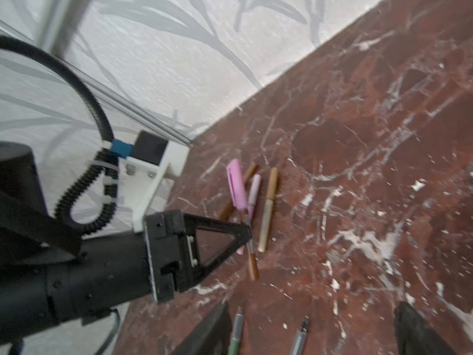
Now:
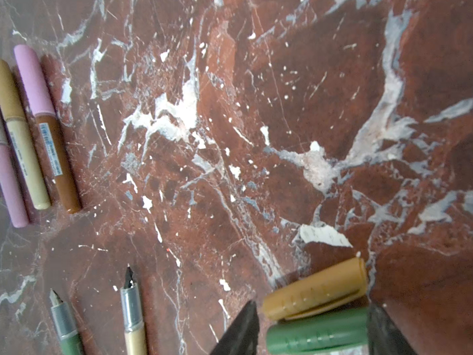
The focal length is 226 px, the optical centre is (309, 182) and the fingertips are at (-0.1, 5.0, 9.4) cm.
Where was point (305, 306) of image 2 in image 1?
out of view
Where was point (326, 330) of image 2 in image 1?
out of view
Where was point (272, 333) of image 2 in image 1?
out of view
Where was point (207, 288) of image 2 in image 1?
out of view
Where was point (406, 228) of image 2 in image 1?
out of view
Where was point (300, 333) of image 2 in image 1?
out of view
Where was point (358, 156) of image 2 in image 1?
out of view
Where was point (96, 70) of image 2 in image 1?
[332, 199]
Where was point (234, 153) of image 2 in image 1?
[413, 288]
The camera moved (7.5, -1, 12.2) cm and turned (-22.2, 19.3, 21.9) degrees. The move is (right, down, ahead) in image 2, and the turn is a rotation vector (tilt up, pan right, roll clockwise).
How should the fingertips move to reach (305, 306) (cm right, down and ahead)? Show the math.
In image 1: out of view, so can't triangulate
Estimated depth ≈ 10.9 cm
Right of the camera ≈ -0.2 cm
Down from the camera ≈ 5.6 cm
From the fingertips = (right, down, depth) − fingertips = (-0.2, 5.6, 10.9) − (-0.1, 5.0, 9.4) = (-0.1, 0.6, 1.5) cm
Between the fingers? maybe
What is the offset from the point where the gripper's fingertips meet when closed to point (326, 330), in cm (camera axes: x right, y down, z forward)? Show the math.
In image 1: out of view, so can't triangulate
Estimated depth ≈ 10.6 cm
Right of the camera ≈ 0.8 cm
Down from the camera ≈ 6.5 cm
From the fingertips = (right, down, depth) − fingertips = (0.8, 6.5, 10.6) − (-0.1, 5.0, 9.4) = (0.9, 1.5, 1.2) cm
Between the fingers? no
